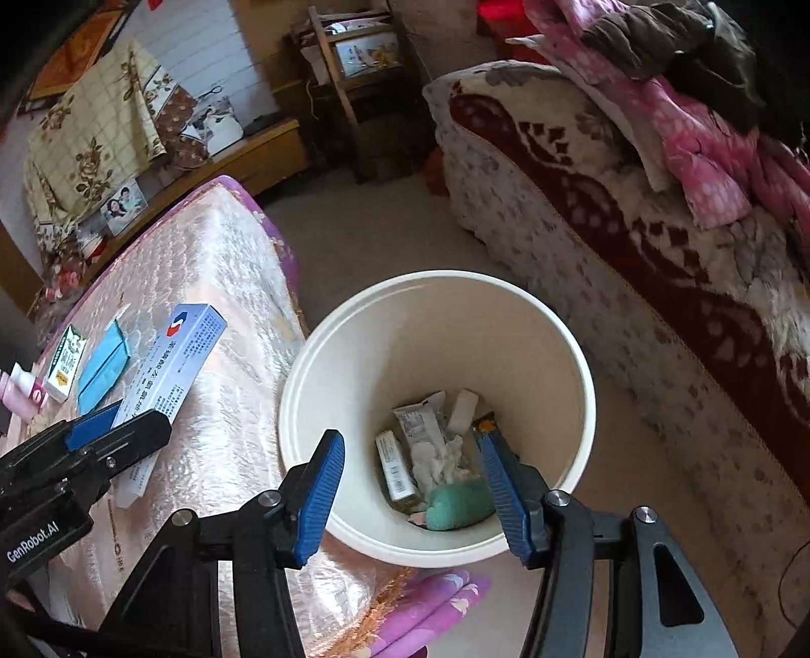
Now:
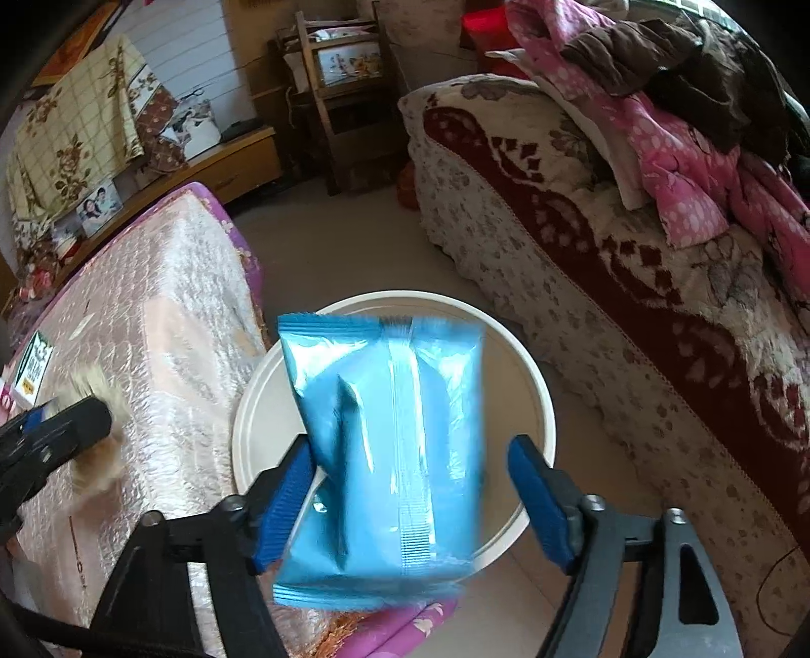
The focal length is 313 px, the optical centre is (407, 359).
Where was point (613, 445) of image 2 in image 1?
[645, 427]
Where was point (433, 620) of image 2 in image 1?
[469, 600]
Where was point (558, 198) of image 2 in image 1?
[587, 180]
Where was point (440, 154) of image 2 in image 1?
[468, 140]
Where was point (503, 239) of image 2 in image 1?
[535, 221]
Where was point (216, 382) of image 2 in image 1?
[260, 364]
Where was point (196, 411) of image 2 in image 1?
[243, 390]
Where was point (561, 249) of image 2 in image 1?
[592, 230]
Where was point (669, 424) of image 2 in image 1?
[699, 404]
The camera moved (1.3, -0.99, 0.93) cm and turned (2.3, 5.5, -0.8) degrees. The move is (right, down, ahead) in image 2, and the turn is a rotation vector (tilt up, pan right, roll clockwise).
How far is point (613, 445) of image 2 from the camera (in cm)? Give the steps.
Match in image 1: (645, 427)
Lens distortion: too large to triangulate
Depth ≈ 52.3 cm
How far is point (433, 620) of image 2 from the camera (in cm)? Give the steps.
Match in image 1: (469, 600)
Lens distortion: too large to triangulate
Depth ≈ 29.3 cm
